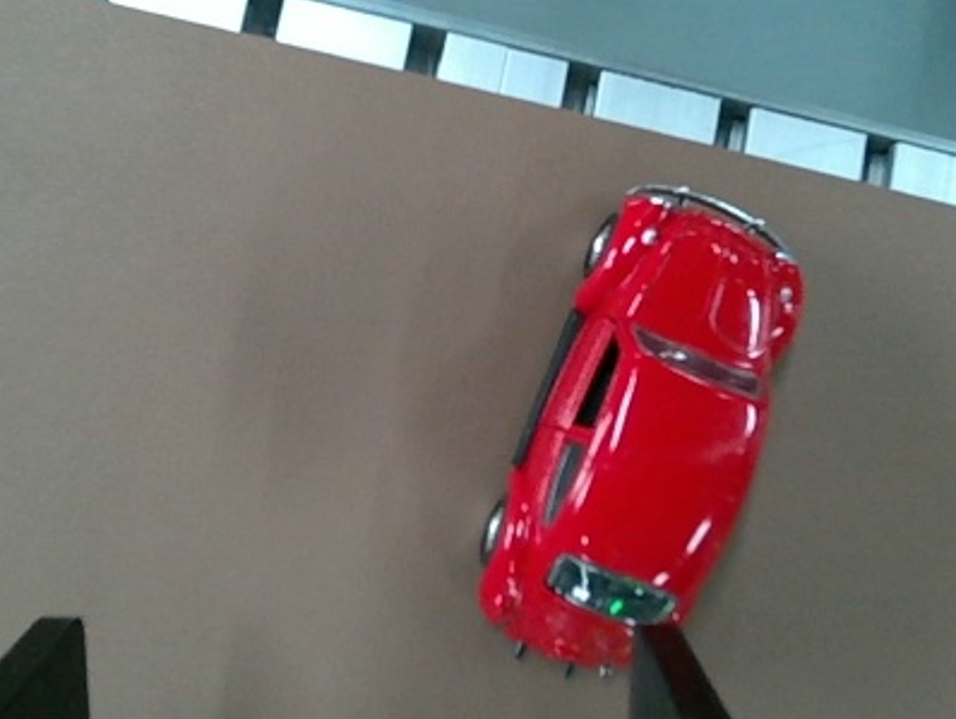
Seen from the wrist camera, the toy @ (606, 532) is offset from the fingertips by 4.6 centimetres right.
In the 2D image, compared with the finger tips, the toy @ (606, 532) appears higher.
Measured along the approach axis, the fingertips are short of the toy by 2.0 centimetres.
